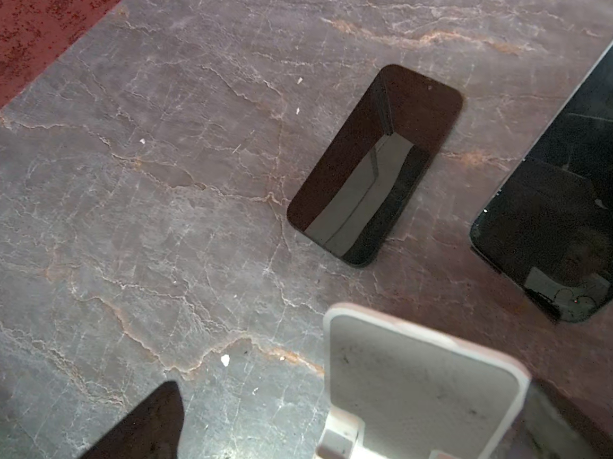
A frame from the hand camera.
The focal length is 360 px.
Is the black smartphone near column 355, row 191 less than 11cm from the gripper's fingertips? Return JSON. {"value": false}
